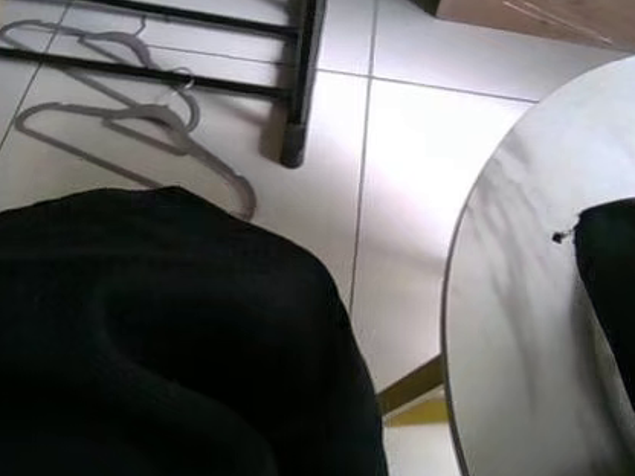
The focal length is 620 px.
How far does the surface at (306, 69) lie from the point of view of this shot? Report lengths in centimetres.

80.8 centimetres.

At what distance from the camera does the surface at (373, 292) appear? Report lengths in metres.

0.825 metres.

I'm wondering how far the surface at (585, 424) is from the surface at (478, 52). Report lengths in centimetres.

82.3 centimetres.

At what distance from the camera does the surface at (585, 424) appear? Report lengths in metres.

0.351 metres.

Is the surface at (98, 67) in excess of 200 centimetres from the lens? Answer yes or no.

No.

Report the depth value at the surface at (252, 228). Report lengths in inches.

4.6 inches.

